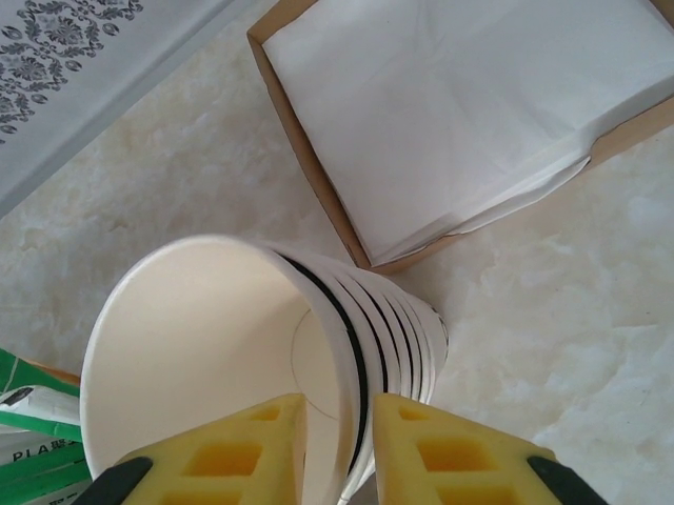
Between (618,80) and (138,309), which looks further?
(618,80)

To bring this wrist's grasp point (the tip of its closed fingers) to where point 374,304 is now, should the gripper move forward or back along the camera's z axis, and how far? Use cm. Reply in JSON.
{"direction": "forward", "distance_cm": 5.7}

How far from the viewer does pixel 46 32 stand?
15.08 inches

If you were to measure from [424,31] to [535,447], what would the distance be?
0.27 m

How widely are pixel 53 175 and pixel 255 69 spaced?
12.01 inches

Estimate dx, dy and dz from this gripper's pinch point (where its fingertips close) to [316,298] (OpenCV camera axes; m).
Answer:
(-0.006, -0.024, 0.021)

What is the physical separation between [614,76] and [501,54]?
6.1 cm

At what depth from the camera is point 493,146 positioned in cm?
24.3

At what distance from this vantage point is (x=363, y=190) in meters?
0.28

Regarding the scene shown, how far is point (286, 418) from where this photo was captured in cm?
7.7

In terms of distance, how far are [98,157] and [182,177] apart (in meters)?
0.13

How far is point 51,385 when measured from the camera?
0.15 m

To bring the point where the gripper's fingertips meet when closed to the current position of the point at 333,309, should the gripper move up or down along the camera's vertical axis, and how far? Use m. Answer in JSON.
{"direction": "up", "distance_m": 0.020}

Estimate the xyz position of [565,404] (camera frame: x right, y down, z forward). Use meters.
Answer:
(0.140, 0.091, 0.251)

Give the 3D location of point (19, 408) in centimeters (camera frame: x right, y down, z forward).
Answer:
(-11.0, 5.3, 14.2)

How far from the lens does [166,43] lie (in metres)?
0.43

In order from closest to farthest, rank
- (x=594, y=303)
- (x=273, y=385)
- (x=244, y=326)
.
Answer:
(x=244, y=326)
(x=273, y=385)
(x=594, y=303)

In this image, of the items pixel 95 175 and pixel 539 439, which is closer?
pixel 539 439

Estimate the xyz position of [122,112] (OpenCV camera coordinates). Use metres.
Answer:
(-0.237, -0.160, 0.453)

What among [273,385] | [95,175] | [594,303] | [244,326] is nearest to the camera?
[244,326]

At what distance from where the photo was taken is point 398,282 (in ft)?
0.99

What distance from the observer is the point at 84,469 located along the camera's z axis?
210 millimetres

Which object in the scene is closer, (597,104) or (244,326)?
(244,326)

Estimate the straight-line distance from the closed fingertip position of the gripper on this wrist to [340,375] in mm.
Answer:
14

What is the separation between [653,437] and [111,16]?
0.54m

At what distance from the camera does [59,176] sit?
48.4cm

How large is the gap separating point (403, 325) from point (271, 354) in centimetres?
7.2
